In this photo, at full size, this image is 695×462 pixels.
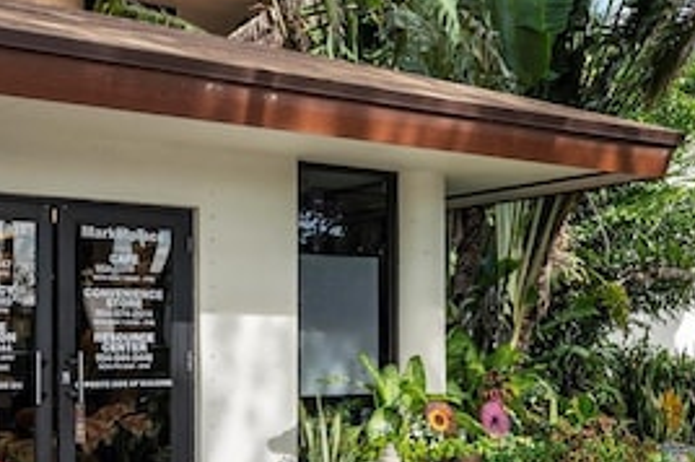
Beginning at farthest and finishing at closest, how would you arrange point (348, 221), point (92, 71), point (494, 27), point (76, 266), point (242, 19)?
point (242, 19) → point (494, 27) → point (348, 221) → point (76, 266) → point (92, 71)

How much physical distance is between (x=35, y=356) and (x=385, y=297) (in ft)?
9.68

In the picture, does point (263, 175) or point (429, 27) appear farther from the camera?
point (429, 27)

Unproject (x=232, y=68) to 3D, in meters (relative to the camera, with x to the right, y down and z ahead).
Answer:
(-0.67, -0.93, 6.57)

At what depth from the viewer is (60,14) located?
794 centimetres

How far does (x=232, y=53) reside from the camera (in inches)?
296

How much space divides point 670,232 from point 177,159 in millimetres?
7375

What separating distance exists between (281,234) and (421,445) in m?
1.90

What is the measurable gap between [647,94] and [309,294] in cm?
474

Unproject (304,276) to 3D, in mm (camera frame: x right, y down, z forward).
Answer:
(-330, 360, 8580)

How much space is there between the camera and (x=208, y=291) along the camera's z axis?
26.1 feet

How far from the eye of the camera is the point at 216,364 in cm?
794

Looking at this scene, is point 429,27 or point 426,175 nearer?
point 426,175

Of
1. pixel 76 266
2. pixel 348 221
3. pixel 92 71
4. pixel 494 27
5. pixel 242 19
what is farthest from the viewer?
pixel 242 19

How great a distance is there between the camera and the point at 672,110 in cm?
1330

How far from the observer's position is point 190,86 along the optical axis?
21.0ft

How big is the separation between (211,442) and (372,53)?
21.1 feet

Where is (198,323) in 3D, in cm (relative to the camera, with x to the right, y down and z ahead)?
(-107, 67, 791)

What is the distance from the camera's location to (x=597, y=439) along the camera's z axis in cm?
804

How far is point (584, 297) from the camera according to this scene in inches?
488

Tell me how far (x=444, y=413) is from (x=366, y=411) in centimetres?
91

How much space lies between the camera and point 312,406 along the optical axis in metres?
8.54

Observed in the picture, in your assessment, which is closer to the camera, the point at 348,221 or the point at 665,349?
the point at 348,221
